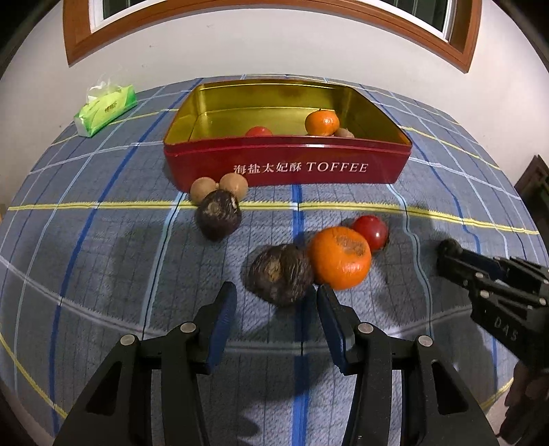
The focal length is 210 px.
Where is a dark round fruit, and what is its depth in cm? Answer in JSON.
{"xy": [218, 212], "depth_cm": 14.2}
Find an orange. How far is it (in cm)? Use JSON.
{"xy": [340, 256], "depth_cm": 11.8}
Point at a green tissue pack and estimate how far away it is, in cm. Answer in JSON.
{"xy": [120, 96], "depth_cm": 27.6}
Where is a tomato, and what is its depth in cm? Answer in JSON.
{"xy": [369, 226], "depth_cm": 13.8}
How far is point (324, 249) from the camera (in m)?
0.12
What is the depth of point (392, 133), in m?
0.20
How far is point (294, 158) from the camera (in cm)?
16.4
